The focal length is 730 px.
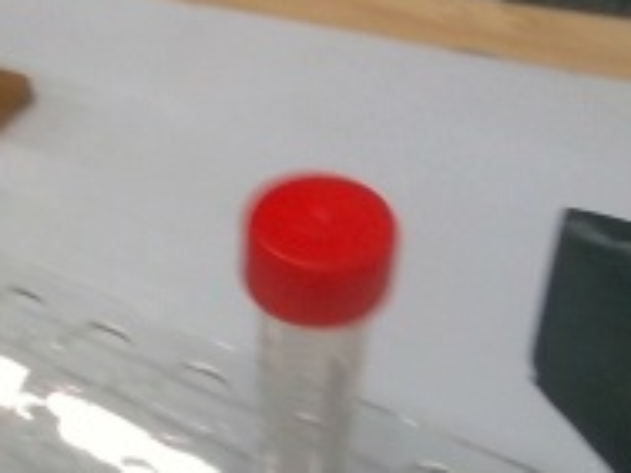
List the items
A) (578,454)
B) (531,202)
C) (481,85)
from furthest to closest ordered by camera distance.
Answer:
(481,85) > (531,202) > (578,454)

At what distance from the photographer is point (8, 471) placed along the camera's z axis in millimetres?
129

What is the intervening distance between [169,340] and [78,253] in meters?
0.128

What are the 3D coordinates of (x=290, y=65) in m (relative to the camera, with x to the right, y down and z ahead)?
(-0.014, -0.085, 0.364)

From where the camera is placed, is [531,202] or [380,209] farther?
[531,202]

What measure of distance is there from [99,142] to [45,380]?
0.191 meters

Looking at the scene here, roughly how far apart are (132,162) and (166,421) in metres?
0.186

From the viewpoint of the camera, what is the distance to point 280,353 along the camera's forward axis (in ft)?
0.350

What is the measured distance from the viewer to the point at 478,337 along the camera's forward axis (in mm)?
248

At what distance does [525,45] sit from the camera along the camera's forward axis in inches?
16.38

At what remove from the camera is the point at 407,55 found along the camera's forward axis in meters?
0.372

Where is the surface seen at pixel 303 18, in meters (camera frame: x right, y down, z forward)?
(-0.008, -0.130, 0.438)

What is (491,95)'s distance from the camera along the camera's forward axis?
0.346m

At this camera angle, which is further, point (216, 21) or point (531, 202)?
point (216, 21)

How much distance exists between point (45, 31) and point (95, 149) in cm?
12.2

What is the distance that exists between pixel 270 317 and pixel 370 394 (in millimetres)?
135

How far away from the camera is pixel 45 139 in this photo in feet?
1.040

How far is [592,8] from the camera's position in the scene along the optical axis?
1.645 metres

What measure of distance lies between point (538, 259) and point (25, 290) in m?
0.181

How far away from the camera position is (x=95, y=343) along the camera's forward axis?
0.501 feet

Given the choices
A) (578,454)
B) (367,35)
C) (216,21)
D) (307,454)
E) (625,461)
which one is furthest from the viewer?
(367,35)

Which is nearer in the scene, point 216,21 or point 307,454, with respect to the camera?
point 307,454

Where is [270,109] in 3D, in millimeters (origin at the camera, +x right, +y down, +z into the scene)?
(-22, -59, 337)
